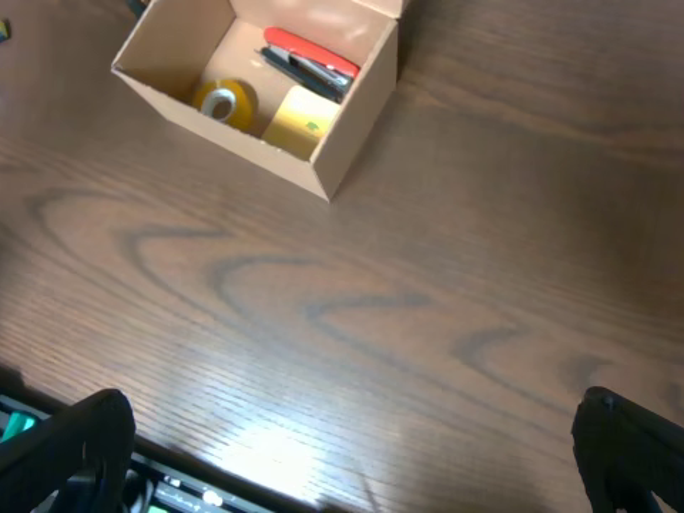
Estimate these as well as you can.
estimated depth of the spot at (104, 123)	0.47 m
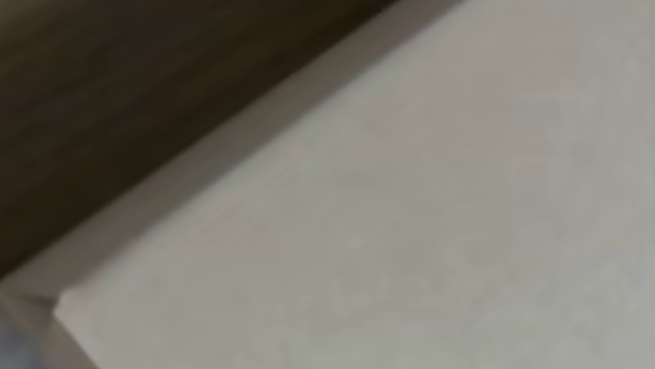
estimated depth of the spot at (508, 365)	0.18 m
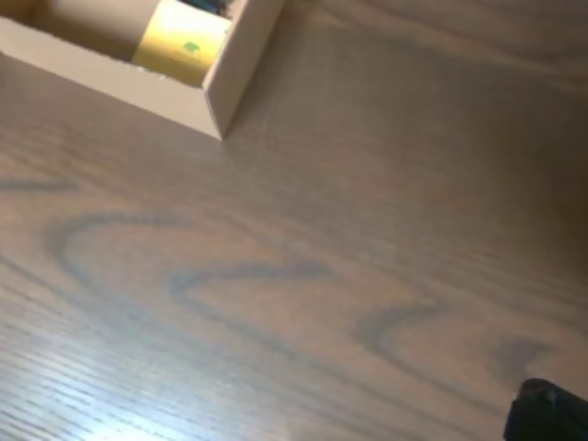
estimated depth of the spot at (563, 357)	0.41 m
